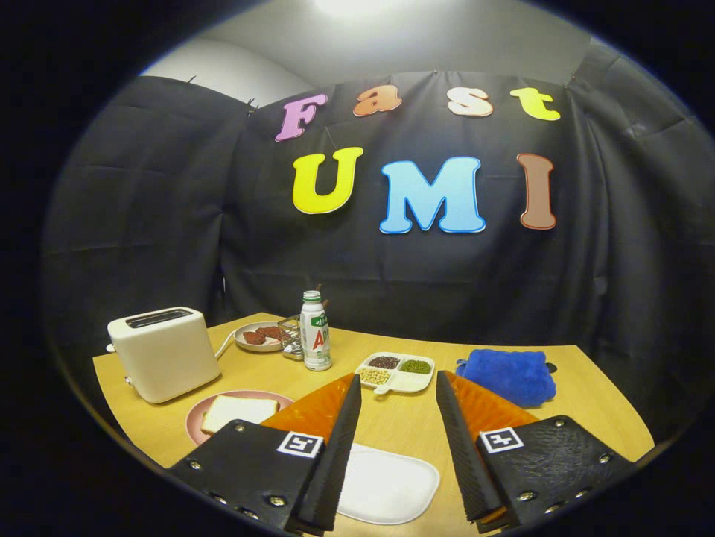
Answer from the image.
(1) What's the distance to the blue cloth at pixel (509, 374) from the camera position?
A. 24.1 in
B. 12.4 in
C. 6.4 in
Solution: B.
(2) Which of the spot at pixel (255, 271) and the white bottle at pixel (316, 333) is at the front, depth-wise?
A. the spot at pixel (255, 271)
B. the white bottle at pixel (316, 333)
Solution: B.
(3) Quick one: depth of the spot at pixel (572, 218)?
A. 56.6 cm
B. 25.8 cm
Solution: A.
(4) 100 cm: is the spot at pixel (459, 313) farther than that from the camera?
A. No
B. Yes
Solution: A.
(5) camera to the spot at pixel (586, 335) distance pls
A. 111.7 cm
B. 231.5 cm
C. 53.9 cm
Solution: C.
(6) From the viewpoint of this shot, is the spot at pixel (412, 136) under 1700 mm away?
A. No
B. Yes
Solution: B.
